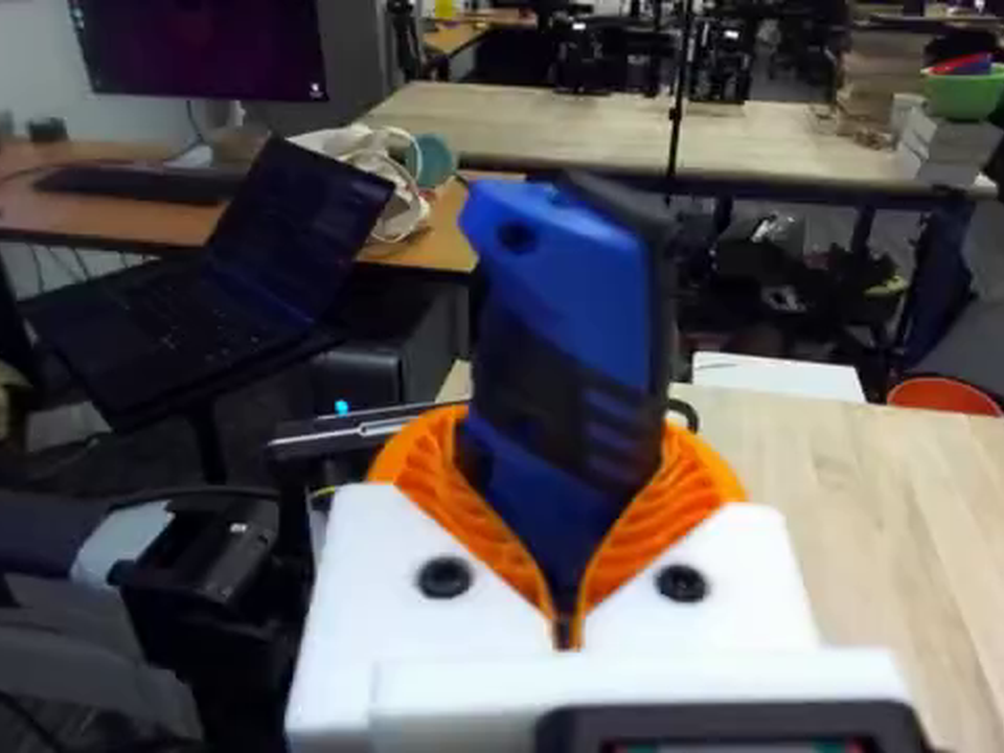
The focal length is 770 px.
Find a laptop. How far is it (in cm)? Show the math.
Pixel: (166, 327)
Opposite edges: (86, 387), (386, 182)
Span in the image = √((386 − 86)² + (387 − 182)²) = 363 px
Actual span ≈ 40.7 cm
Depth = focal length × actual span ÷ span in the image = 770 × 40.7 ÷ 363 = 86.3 cm
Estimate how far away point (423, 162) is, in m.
1.670
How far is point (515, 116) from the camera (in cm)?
249.6
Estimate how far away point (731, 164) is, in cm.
215.9
